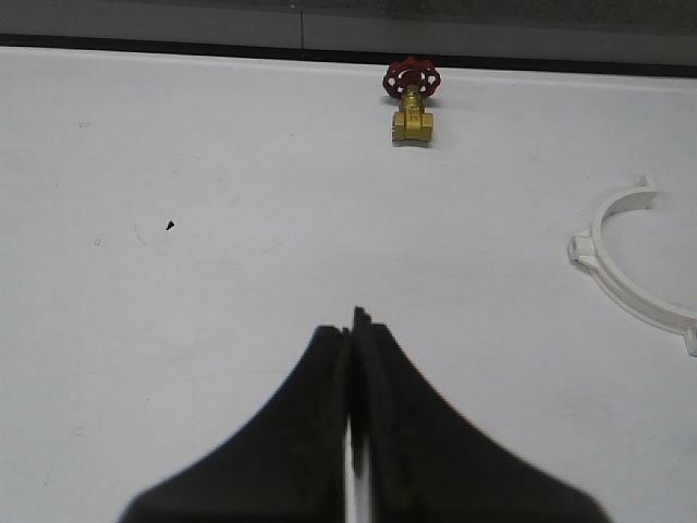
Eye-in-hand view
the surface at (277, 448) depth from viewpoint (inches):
2.8
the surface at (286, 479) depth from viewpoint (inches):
2.5
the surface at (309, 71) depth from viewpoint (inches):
21.3
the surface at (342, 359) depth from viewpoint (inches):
4.1
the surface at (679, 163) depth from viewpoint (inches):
18.3
